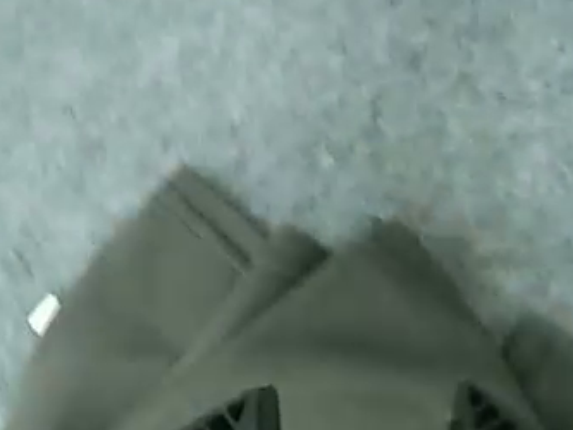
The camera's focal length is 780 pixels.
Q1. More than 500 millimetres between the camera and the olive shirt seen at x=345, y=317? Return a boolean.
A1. false

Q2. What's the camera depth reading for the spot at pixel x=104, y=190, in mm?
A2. 332 millimetres

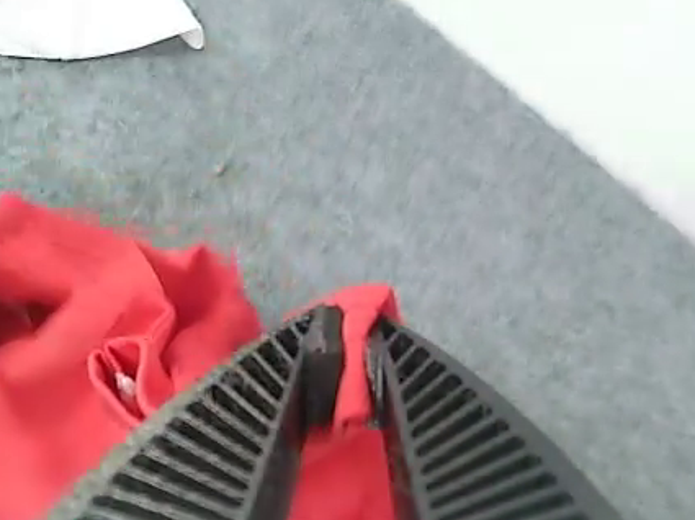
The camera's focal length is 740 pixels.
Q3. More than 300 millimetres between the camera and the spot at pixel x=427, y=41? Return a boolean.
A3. true

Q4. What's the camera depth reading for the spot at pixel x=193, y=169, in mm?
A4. 437 millimetres

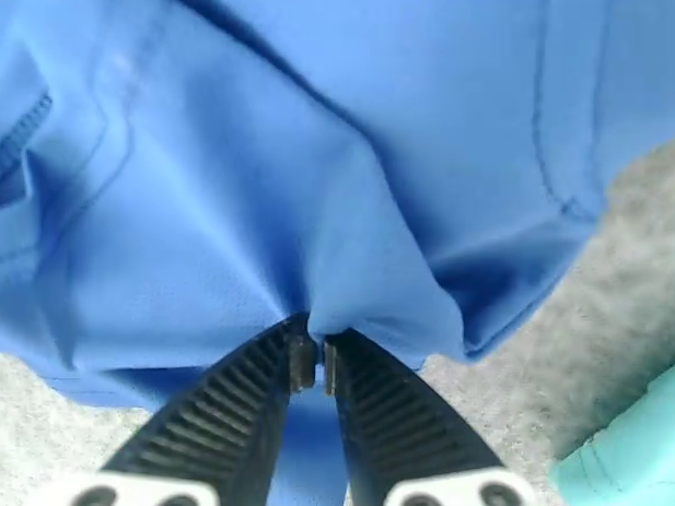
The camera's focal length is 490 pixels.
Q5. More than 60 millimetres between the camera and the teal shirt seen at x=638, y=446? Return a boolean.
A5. true

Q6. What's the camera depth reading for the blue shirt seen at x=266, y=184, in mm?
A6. 123 millimetres

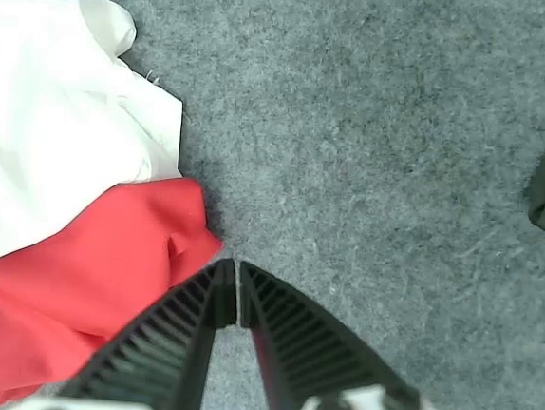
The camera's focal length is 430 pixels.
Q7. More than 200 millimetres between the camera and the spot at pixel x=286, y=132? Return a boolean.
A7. true

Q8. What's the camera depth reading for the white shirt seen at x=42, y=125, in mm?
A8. 214 millimetres

